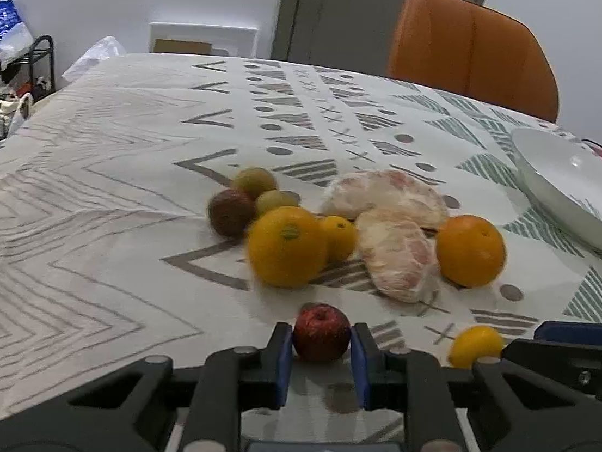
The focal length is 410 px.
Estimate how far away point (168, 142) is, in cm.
27.7
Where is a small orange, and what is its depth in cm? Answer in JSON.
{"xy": [476, 344], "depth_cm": 16.8}
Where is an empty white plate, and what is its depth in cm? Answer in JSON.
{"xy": [596, 194], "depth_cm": 38.6}
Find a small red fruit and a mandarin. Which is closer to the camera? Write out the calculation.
Small red fruit: pixel (323, 331), depth ≈ 14.7 cm
Mandarin: pixel (338, 237), depth ≈ 21.1 cm
Depths: 14.7 < 21.1
Closer: small red fruit
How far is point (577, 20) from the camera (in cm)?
102.7
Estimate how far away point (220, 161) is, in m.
0.265
